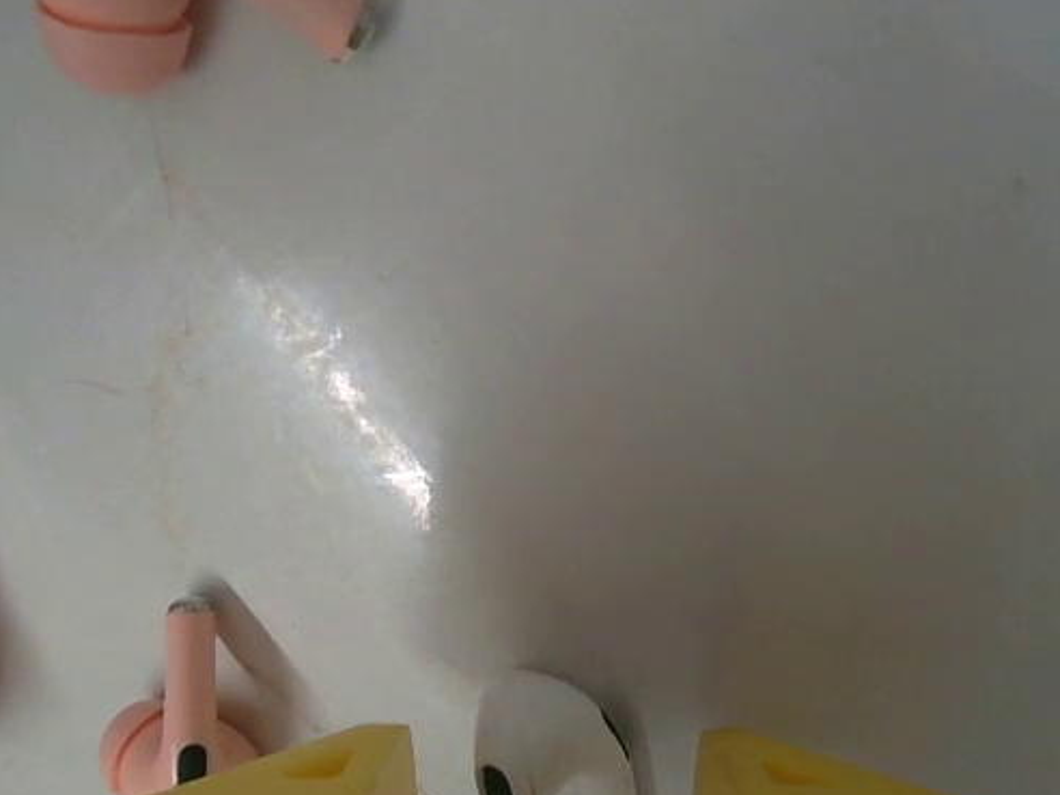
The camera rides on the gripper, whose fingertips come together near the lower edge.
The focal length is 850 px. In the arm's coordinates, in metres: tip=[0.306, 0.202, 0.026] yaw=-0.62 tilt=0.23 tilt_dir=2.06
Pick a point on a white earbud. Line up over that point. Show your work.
White earbud: pixel (552, 776)
Going straight down, the gripper lands at: (555, 764)
Gap right in the picture ≈ 0.001 m
Gap up in the picture ≈ -0.001 m
Picture right, in the arm's axes = (cos(yaw), sin(yaw)) = (cos(-0.62), sin(-0.62)) = (0.814, -0.581)
Picture up, in the arm's axes = (-sin(yaw), cos(yaw)) = (0.581, 0.814)
Move = gap right × picture right + gap up × picture up = 0.001 × (0.814, -0.581) + (-0.001) × (0.581, 0.814) = (0.000, -0.001) m
Goal = tip + move = (0.306, 0.202) + (0.000, -0.001) = (0.306, 0.201) m
Distance to move = √(0.000² + (-0.001)²) = 0.001 m
Lined up before moving (within 0.02 m)? 0.001 < 0.02, so yes
